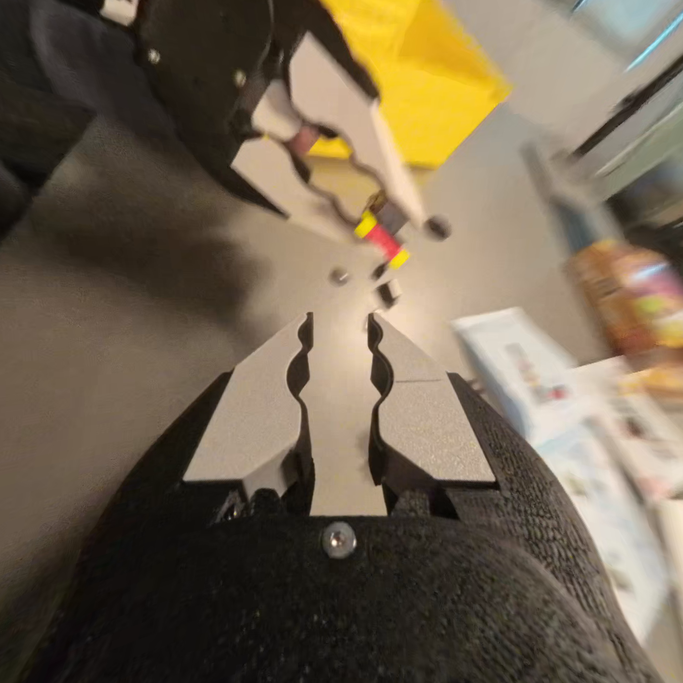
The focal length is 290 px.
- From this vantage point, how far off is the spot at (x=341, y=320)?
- Roughly 23.7 centimeters
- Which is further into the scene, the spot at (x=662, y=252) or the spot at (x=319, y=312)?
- The spot at (x=662, y=252)
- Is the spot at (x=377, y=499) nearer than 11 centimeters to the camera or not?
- No
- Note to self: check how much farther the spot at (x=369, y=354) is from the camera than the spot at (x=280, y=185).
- Roughly 7.5 centimeters
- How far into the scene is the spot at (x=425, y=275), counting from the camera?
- Roughly 29.9 centimeters
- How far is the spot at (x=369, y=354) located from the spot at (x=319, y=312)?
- Roughly 5.3 centimeters
